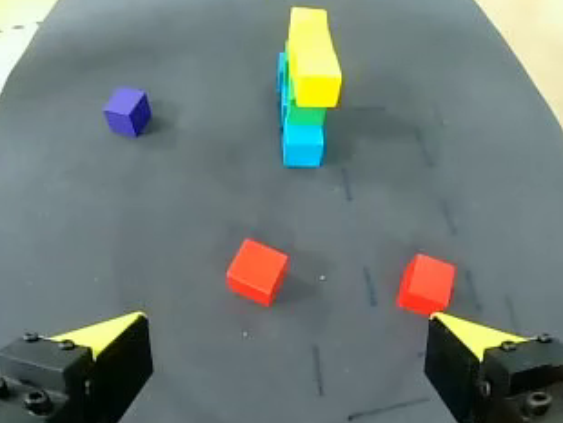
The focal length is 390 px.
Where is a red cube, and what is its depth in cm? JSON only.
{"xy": [256, 271], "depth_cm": 23.7}
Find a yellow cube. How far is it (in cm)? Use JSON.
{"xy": [316, 75], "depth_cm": 25.6}
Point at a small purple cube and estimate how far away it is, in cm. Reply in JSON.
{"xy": [128, 111], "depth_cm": 30.1}
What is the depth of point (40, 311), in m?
0.227
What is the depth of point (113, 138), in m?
0.321
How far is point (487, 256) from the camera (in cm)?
29.1
